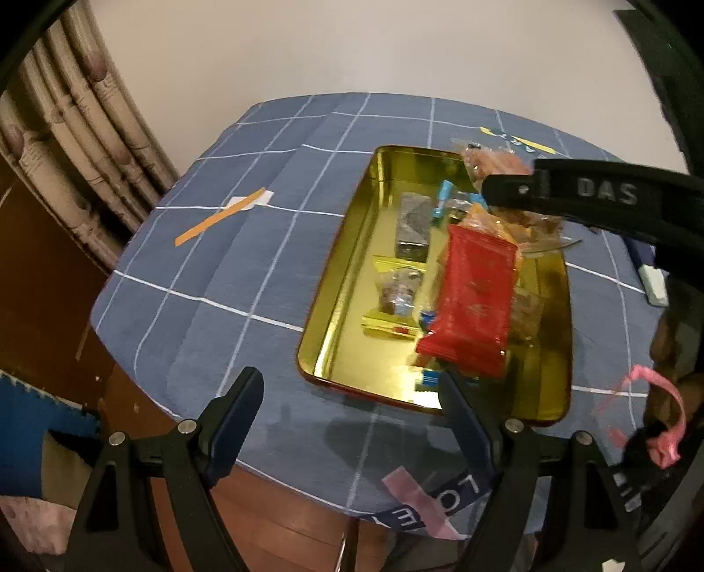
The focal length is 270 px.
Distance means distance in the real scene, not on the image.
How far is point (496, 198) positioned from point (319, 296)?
0.122m

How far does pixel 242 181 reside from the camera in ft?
1.084

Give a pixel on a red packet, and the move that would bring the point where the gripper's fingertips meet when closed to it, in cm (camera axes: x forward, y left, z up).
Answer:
(473, 299), offset (3.5, -8.1, 3.4)

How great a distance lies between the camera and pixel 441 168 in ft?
0.814

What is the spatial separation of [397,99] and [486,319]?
0.458 meters

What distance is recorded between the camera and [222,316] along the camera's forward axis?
22.9cm

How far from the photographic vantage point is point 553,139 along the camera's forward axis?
319 mm

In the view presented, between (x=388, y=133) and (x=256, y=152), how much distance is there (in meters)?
0.206

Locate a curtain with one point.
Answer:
[75,145]

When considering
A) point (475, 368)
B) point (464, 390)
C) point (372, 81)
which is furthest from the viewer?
point (372, 81)

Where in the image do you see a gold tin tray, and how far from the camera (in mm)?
[352,282], 228 mm

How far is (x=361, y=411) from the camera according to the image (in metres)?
0.181

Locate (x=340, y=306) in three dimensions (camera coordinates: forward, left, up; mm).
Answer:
(217, 8, -5)

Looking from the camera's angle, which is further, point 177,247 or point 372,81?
point 372,81

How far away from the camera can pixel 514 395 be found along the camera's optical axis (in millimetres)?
166

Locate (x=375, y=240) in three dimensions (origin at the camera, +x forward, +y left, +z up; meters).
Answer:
(0.246, -0.023, 0.054)

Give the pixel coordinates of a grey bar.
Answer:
(414, 225)

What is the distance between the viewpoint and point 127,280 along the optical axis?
28.0 cm

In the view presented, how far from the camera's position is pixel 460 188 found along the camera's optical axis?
26.3 centimetres

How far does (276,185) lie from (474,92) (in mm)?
411

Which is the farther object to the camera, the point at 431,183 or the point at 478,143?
the point at 478,143
